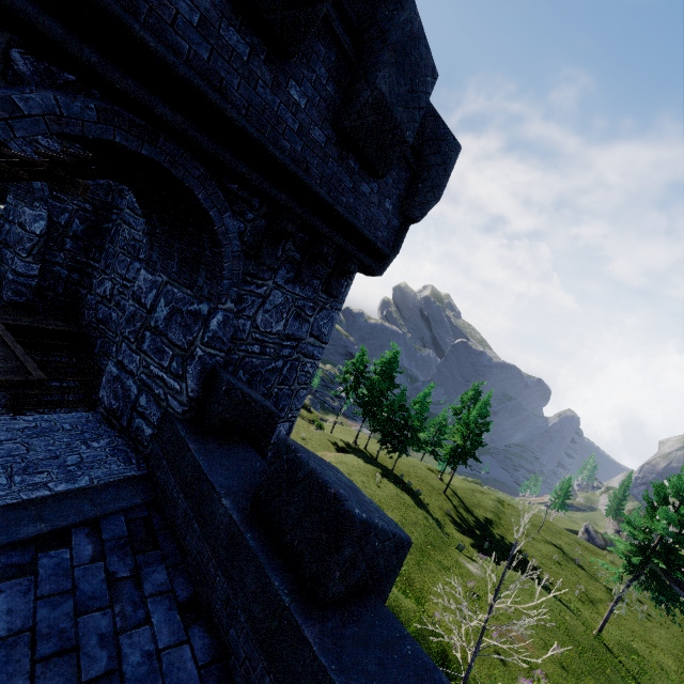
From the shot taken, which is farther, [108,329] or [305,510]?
[108,329]

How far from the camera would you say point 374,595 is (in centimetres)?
331

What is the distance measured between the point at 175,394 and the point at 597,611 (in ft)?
137

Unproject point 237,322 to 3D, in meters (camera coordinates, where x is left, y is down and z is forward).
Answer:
(1.67, -0.32, 5.48)

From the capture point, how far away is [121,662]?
2.93 meters

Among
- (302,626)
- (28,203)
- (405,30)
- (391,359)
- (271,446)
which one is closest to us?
(302,626)

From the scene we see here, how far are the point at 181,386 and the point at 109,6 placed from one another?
4141mm

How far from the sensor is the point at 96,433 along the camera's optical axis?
5.64m

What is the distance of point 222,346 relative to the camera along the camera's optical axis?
515cm

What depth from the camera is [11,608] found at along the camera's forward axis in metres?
2.98

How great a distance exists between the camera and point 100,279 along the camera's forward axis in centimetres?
995

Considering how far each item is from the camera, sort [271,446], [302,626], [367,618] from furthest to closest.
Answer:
[271,446] > [367,618] > [302,626]

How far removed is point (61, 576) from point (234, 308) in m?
3.61

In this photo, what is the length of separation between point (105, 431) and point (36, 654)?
355 cm

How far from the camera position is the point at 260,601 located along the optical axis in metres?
3.06

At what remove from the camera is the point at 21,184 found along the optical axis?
9250 mm

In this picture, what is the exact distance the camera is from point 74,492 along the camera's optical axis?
4.36 metres

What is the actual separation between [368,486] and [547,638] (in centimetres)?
1451

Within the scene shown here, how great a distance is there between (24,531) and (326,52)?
6.52m

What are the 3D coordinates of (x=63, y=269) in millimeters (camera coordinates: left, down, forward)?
(8153, -2113, 10016)

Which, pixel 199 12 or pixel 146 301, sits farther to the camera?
pixel 146 301

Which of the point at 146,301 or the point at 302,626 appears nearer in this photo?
the point at 302,626

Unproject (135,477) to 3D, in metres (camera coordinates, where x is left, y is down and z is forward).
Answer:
(3.04, 1.99, 5.04)
